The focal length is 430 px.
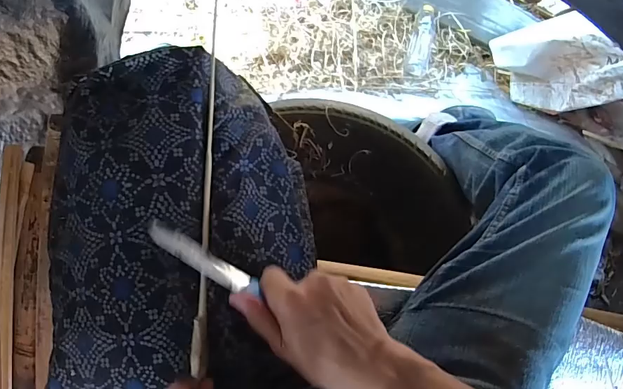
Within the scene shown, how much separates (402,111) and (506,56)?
331 mm

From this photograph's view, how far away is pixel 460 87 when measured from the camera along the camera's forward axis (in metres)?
1.071

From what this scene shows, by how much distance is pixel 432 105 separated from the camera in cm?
101.8

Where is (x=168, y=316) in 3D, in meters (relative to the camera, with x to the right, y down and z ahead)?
(-0.109, 0.094, 0.307)

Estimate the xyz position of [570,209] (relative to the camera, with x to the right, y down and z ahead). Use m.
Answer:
(0.287, 0.003, 0.408)

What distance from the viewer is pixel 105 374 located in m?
0.293

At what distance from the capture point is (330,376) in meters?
0.288

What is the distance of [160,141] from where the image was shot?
1.136 feet

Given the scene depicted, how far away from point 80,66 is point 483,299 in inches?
22.07

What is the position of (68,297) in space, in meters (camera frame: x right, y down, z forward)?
(-0.202, 0.084, 0.311)

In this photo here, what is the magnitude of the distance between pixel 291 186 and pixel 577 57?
0.852 m

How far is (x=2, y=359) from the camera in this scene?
40.2cm

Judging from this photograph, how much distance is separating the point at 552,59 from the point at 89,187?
1040 mm

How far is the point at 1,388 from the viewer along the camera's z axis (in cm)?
40.4

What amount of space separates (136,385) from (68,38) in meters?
0.430

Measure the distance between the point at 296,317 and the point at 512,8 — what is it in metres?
1.096

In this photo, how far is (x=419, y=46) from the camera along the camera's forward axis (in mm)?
999

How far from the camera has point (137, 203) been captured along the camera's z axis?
323mm
